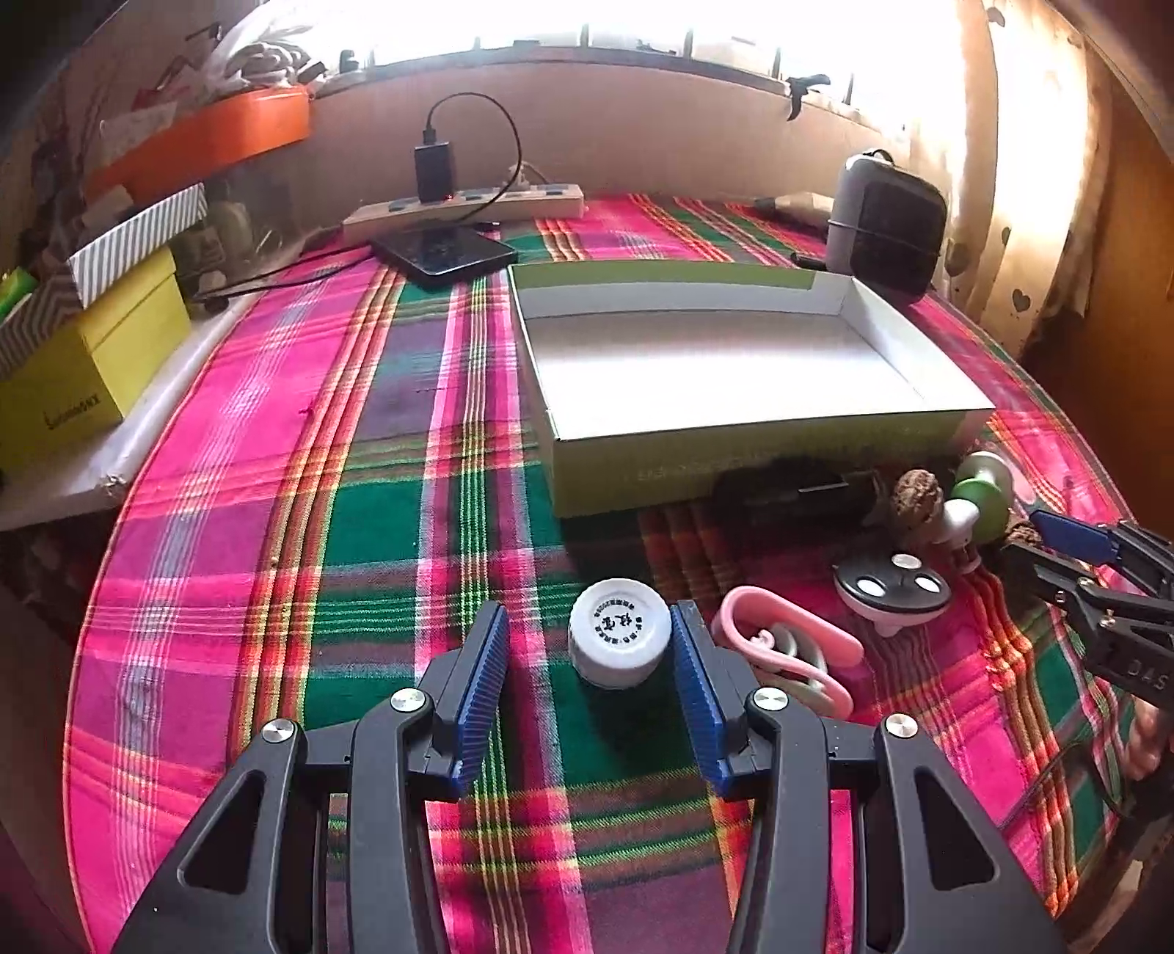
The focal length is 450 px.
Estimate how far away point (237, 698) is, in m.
0.104
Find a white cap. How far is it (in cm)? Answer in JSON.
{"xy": [621, 627], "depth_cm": 11.1}
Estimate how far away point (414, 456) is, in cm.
17.3
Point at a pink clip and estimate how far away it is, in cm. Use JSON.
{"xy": [752, 607], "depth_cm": 11.9}
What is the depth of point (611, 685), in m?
0.112
